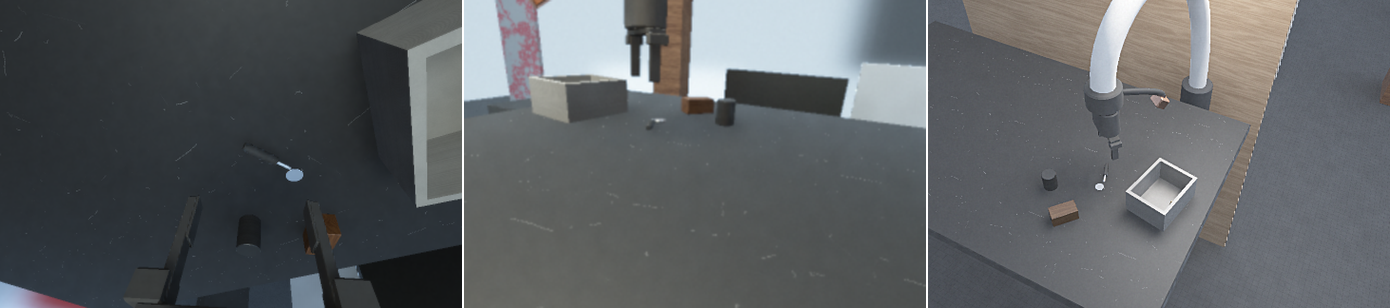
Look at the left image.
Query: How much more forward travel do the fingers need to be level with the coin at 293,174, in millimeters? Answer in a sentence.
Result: Depth-wise, along the approach, the coin at 293,174 lies in front of the fingers by 68 mm.
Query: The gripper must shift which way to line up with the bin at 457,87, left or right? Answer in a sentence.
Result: Aligning the TCP with the bin at 457,87 requires a shift to the right.
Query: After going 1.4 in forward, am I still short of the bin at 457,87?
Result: yes
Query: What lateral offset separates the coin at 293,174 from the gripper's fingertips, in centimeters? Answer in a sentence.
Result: Compared with the fingertips, the coin at 293,174 sits off to the side by 4.4 cm right.
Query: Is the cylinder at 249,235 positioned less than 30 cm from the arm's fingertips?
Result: yes
